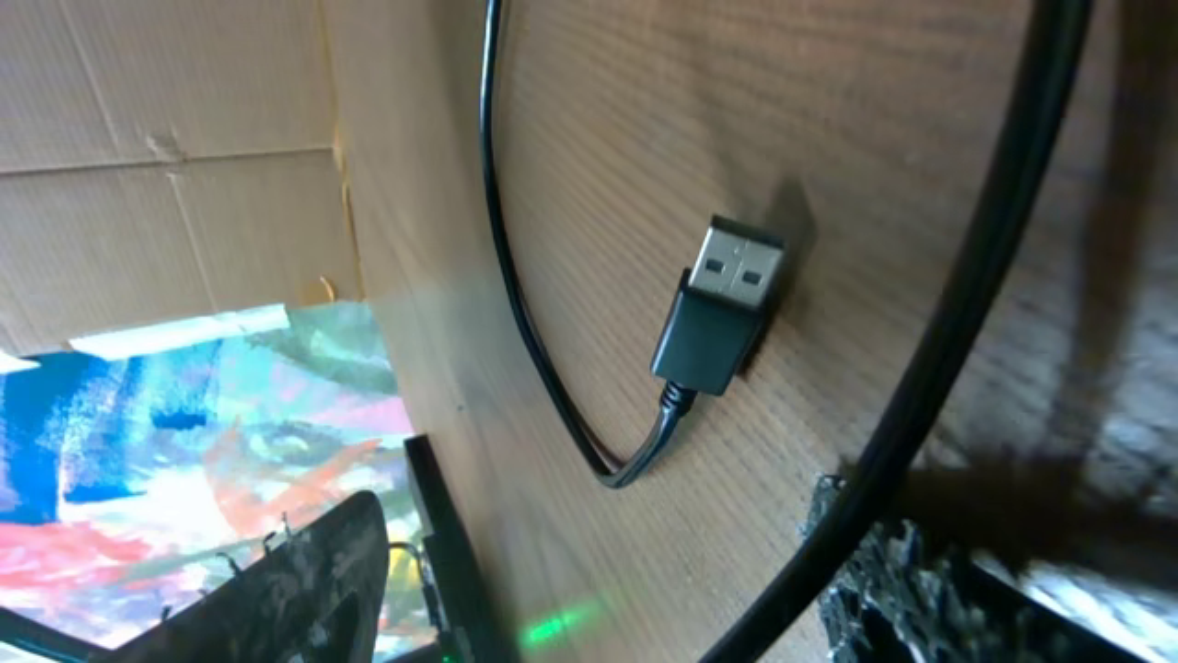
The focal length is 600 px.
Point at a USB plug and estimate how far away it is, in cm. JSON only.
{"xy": [718, 315], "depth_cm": 9.8}
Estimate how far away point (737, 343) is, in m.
0.100
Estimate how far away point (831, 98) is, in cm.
8.0
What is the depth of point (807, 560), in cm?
7.4
